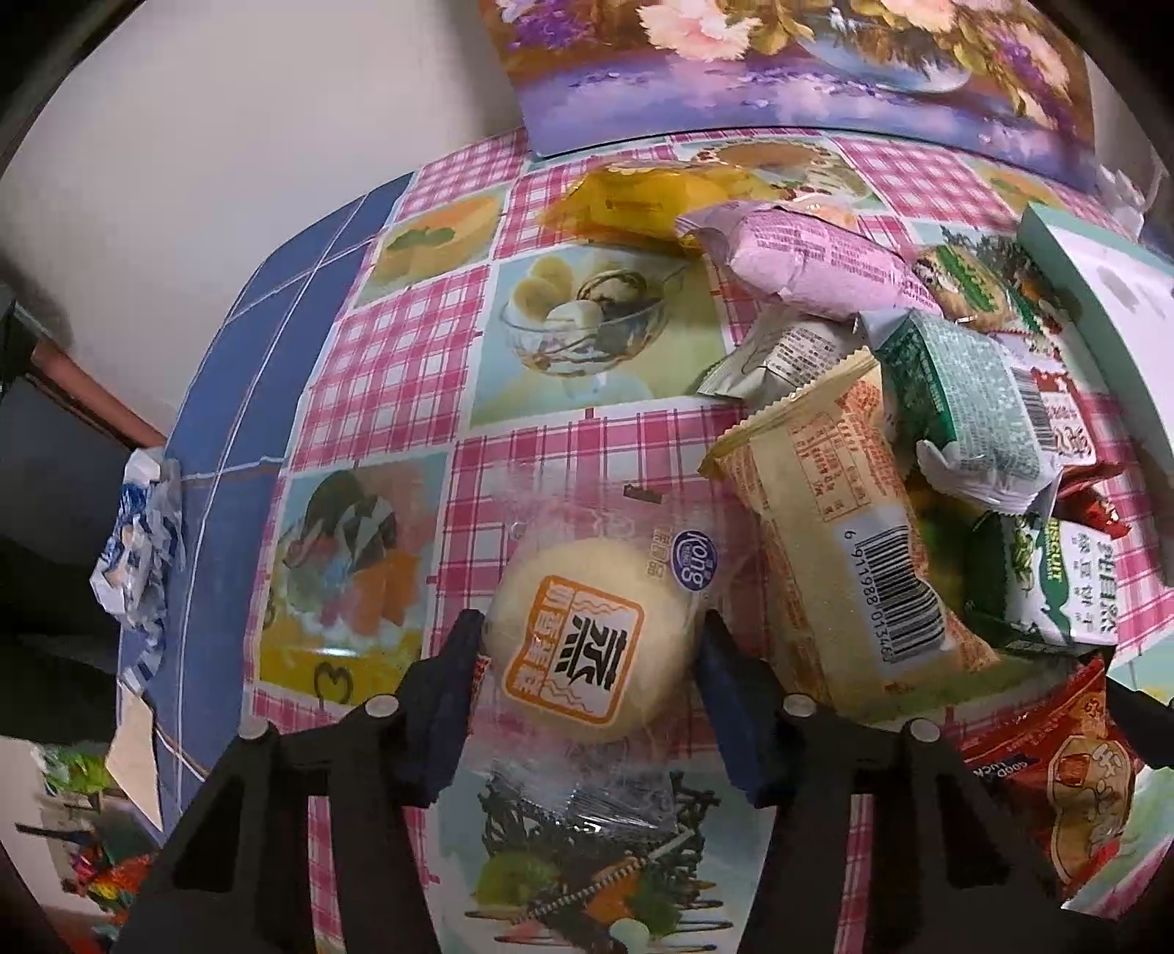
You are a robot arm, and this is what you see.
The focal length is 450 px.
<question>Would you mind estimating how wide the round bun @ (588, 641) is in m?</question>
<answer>0.050 m</answer>
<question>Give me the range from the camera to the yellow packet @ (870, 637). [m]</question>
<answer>0.085 m</answer>
